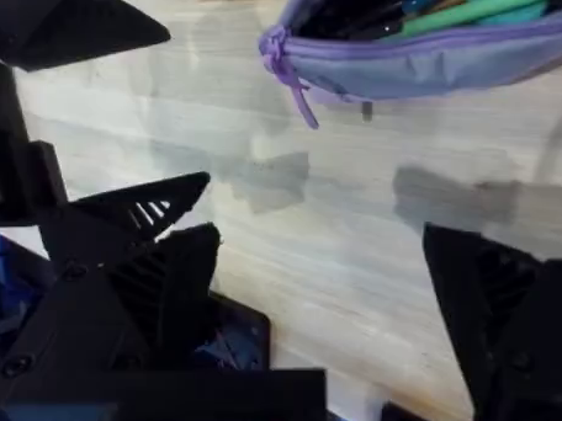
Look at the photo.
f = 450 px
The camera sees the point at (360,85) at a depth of 253 mm.
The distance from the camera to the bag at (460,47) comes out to 200 mm.
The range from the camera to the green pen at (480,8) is 235 mm.
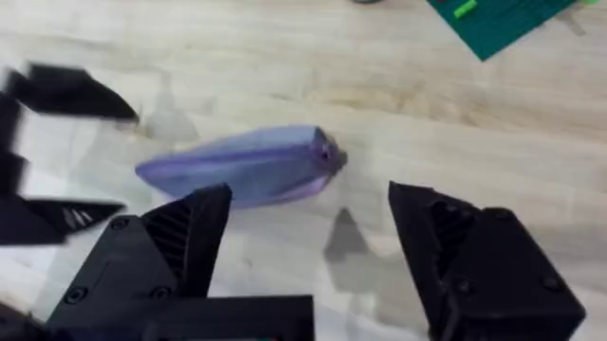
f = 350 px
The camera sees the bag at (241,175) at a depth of 359 mm.
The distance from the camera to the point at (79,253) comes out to 487 mm.
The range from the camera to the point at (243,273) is 411 mm.
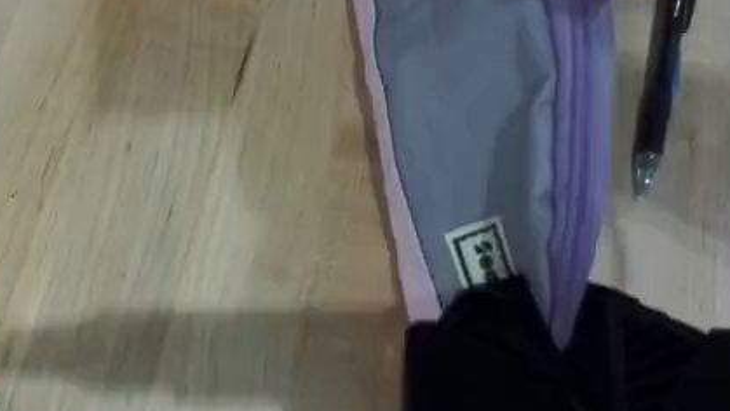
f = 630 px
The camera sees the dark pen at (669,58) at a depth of 306 mm.
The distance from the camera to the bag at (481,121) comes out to 203 mm.
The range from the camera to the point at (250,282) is 250 mm.
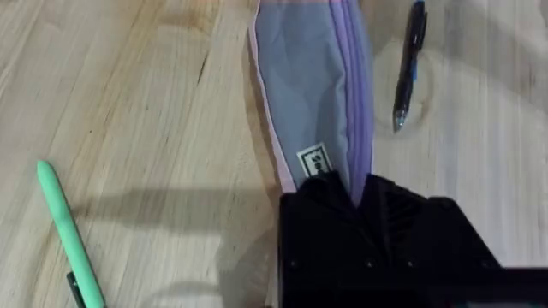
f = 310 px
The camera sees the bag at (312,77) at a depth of 197 mm.
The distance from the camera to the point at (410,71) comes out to 303 mm.
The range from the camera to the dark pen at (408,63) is 307 mm.
